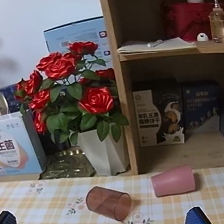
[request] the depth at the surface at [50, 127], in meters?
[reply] I'd say 0.567 meters.
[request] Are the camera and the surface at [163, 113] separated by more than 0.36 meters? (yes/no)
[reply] Yes
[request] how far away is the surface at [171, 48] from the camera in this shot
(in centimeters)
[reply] About 49.5 centimeters.
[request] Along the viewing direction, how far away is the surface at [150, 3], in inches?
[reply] Roughly 31.5 inches.
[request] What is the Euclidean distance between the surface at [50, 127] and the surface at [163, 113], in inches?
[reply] It's about 16.7 inches.
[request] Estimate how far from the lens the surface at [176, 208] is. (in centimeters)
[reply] 51.6 centimeters from the camera.
